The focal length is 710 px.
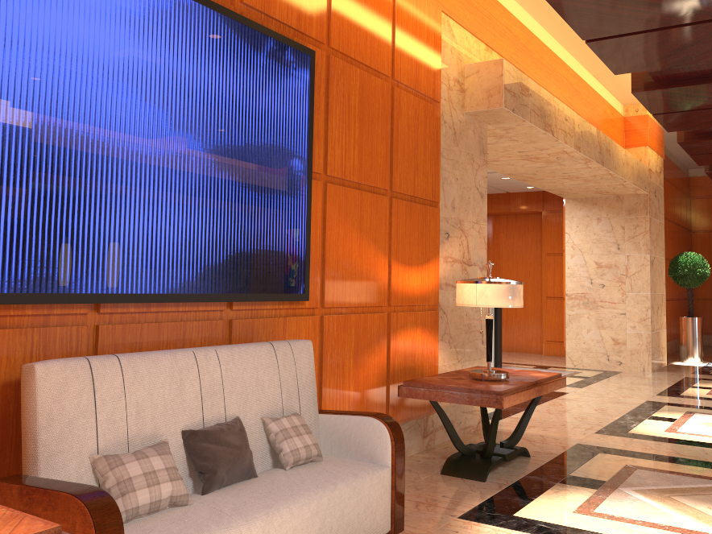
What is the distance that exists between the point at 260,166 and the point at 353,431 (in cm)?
143

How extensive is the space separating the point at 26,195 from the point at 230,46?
1.36 metres

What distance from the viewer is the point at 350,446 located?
3607 mm

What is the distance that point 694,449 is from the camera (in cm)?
573

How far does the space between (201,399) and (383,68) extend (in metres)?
2.80

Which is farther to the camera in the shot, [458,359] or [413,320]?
[458,359]

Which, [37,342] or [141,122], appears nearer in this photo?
[37,342]

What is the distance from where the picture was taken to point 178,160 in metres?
3.22

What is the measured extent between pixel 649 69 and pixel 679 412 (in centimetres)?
347

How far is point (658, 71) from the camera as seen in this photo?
692 centimetres

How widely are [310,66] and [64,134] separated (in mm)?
1719

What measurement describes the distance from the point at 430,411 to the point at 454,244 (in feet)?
4.53

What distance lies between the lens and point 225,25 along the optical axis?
11.4 feet

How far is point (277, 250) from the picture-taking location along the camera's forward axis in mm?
3824

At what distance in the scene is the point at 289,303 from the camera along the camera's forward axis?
4001 millimetres

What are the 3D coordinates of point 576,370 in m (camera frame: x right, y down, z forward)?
(3.38, 1.58, 11.12)

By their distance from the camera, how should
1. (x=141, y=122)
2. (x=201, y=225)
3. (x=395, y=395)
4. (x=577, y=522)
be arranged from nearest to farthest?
1. (x=141, y=122)
2. (x=201, y=225)
3. (x=577, y=522)
4. (x=395, y=395)

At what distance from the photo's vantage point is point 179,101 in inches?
127

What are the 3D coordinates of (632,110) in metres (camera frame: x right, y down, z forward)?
(4.40, -2.48, 11.26)

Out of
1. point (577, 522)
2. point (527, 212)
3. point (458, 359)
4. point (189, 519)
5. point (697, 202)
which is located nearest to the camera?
point (189, 519)

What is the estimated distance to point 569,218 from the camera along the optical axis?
11.8 meters

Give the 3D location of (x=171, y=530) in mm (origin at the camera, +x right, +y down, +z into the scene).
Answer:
(-618, 882, 2449)

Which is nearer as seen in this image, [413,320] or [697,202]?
[413,320]
